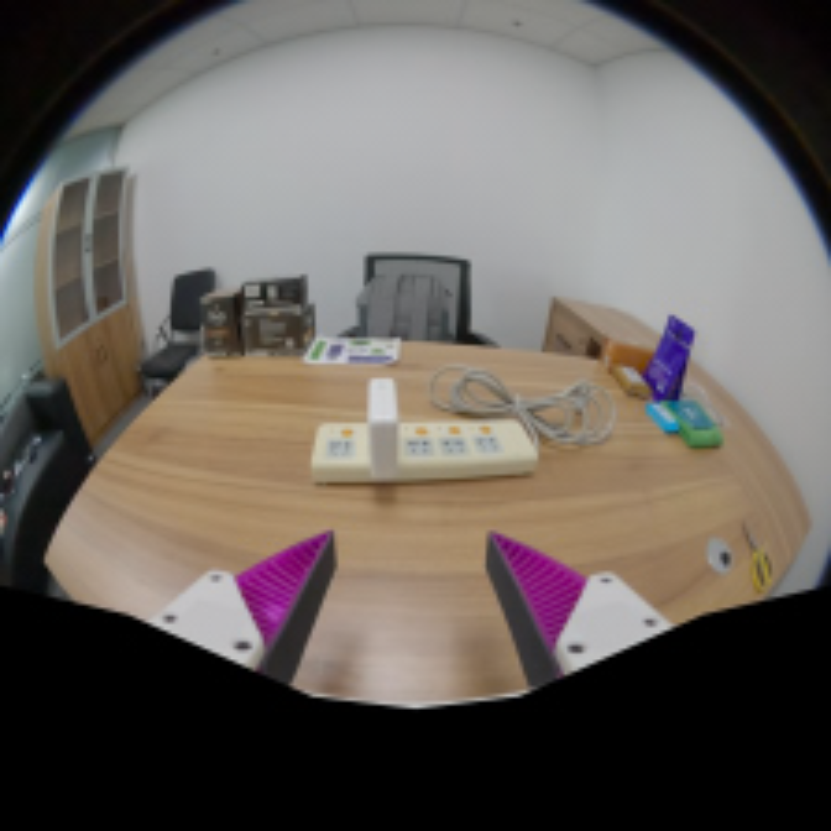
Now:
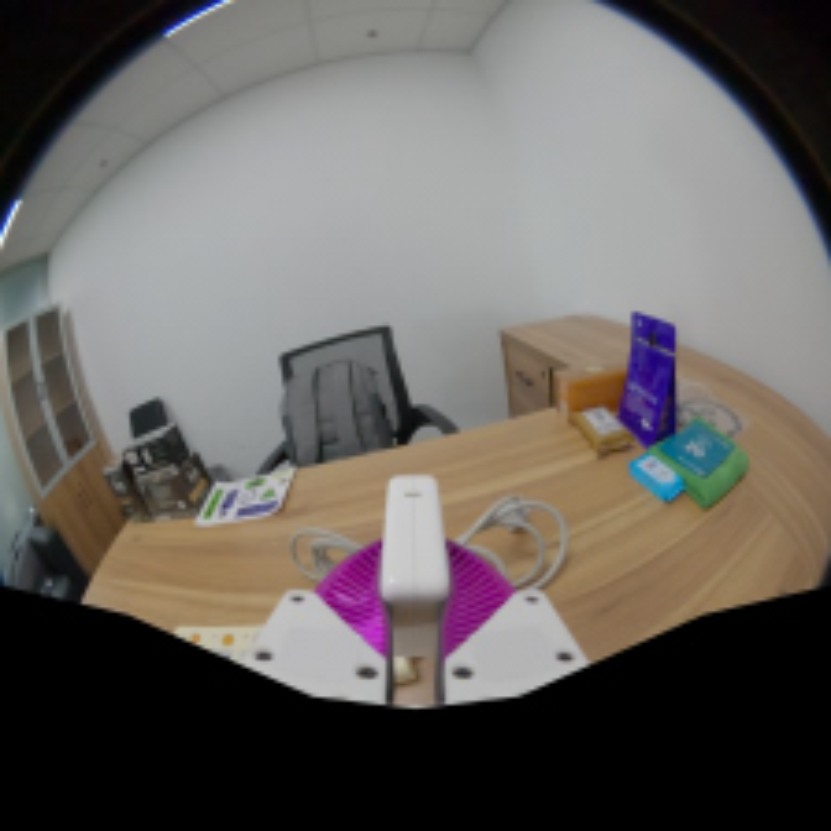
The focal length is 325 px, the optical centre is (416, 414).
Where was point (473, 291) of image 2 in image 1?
[535, 257]
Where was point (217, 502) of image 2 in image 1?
[322, 349]
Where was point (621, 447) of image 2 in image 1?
[642, 395]
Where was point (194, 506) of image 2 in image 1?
[303, 347]
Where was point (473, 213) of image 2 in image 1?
[555, 194]
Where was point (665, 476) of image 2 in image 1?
[668, 417]
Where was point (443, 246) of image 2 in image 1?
[522, 212]
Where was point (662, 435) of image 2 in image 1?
[669, 398]
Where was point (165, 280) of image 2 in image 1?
[253, 162]
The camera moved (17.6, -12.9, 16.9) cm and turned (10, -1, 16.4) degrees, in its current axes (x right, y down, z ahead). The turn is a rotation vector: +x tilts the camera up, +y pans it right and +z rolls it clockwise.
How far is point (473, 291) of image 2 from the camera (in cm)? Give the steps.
Match in image 1: (535, 257)
Lens distortion: too large to triangulate
Depth ≈ 156.5 cm
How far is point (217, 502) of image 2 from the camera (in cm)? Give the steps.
Match in image 1: (322, 349)
Lens distortion: too large to triangulate
Depth ≈ 52.1 cm
